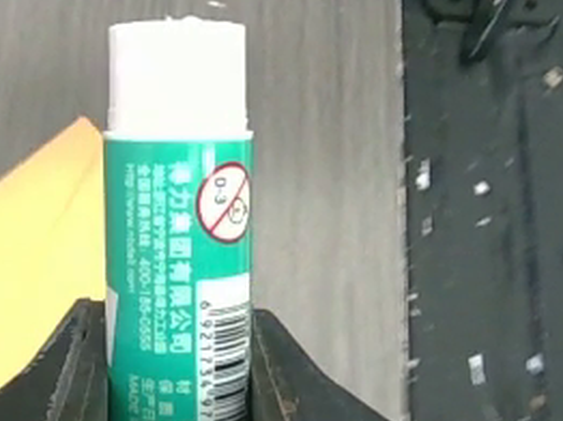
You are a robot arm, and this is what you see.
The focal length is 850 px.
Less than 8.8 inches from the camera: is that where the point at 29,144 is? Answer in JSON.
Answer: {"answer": false}
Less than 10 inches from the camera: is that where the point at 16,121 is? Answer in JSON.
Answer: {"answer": false}
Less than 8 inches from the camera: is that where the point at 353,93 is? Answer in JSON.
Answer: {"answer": false}
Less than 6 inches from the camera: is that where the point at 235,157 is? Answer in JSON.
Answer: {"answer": true}
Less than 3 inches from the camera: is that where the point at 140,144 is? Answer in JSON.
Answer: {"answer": false}
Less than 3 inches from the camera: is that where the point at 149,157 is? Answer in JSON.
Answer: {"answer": false}
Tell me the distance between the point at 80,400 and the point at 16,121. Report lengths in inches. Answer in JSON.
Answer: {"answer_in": 12.7}
